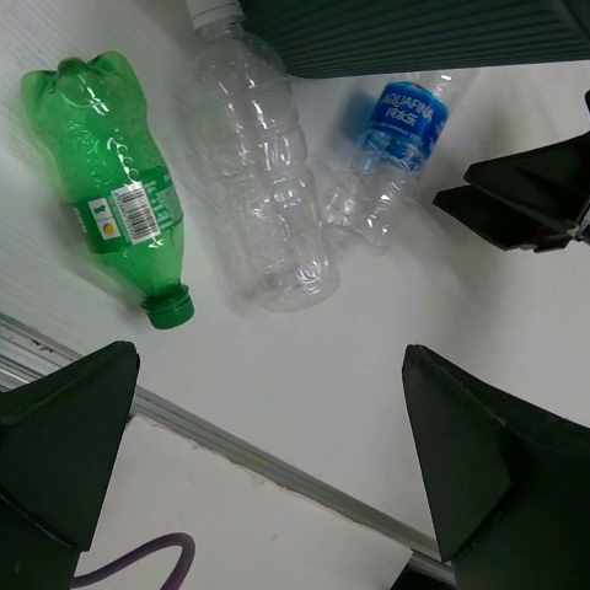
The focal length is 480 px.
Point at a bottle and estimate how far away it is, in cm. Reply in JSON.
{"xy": [85, 107], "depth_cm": 24.6}
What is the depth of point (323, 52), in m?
0.285
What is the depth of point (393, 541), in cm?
54.7
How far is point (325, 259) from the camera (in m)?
0.362
